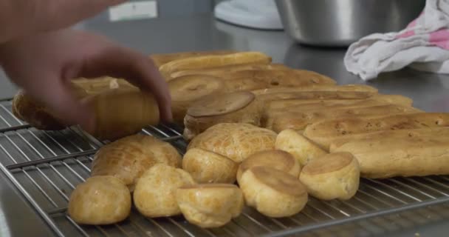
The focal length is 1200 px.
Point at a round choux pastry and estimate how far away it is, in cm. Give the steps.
Position in the image: (273, 192)
Edges: (240, 179), (305, 204)
Apparent size = √((305 − 240)² + (204 − 179)²) = 70 px
Real size ≈ 4.4 cm
Depth = focal length × real size / apparent size = 1200 × 4.4 / 70 = 75.4 cm
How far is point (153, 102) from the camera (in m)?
0.88
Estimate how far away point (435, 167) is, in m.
0.83
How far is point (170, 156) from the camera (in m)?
0.84
